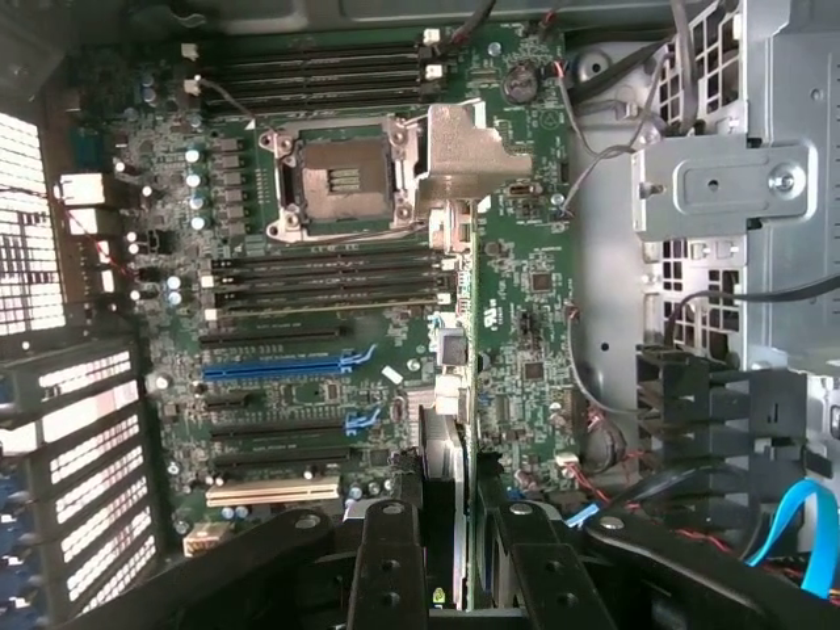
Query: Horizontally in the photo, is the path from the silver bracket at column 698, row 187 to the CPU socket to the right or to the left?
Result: left
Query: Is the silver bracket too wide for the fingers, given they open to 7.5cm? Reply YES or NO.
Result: NO
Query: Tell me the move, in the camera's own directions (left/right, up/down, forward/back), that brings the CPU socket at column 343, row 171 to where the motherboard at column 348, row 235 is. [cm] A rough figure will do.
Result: 0cm to the right, 4cm down and 1cm forward
